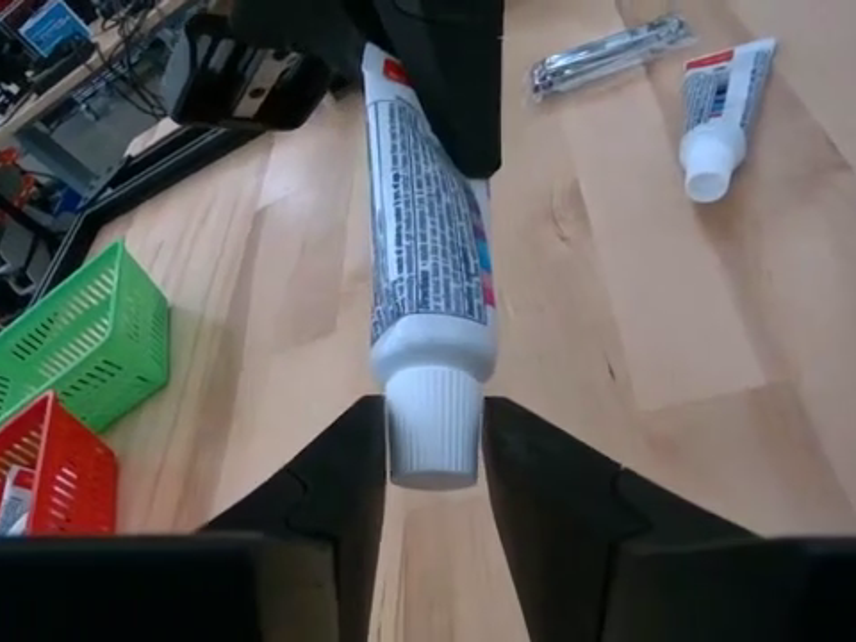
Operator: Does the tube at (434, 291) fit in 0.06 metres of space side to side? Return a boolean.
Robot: True
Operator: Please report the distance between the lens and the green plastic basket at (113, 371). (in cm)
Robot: The green plastic basket at (113, 371) sits about 34.9 centimetres away.
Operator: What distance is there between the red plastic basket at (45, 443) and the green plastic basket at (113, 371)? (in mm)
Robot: Close to 62 millimetres.
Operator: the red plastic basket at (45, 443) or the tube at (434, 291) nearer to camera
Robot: That would be the tube.
